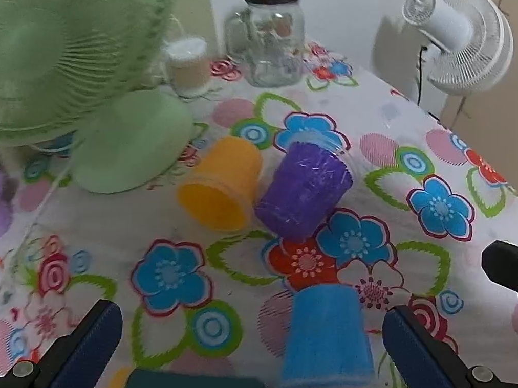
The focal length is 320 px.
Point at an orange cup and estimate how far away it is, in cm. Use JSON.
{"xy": [222, 183], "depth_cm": 25.0}
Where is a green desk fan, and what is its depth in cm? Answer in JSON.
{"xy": [43, 45], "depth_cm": 14.6}
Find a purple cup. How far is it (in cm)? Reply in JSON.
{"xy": [304, 188], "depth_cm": 25.8}
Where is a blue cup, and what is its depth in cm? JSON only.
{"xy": [327, 342], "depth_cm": 18.6}
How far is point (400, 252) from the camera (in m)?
0.277
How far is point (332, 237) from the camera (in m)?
0.292
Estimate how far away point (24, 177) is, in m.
0.375
